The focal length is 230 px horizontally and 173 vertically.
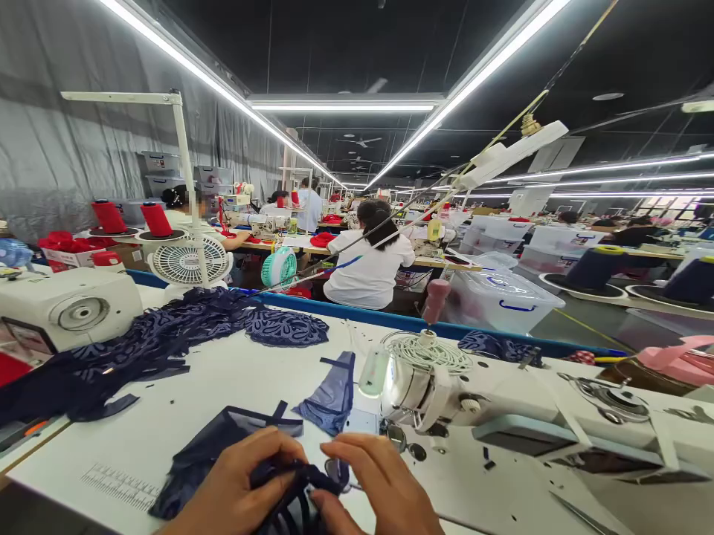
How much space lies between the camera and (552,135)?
472 mm

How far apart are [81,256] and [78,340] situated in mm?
451

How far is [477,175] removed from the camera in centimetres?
47.6

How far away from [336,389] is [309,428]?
9.7 centimetres

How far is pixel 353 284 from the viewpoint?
1229 millimetres

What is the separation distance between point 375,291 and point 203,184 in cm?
368.8

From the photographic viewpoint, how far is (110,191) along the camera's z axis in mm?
1994

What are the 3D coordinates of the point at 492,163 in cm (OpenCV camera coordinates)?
(22.9, -24.3, 47.6)

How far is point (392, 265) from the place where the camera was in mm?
1238

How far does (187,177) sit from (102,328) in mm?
473

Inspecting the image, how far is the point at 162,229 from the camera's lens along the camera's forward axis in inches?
19.86

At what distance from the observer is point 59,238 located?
544 millimetres

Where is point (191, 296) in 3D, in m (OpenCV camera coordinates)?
(-0.478, 0.113, 0.596)

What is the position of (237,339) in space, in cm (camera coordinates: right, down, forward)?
(-28.8, 23.4, 52.2)

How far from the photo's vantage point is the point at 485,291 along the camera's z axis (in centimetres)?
162.9

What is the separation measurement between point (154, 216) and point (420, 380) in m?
0.676

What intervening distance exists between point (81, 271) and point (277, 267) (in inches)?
30.86

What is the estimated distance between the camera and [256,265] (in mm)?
2259
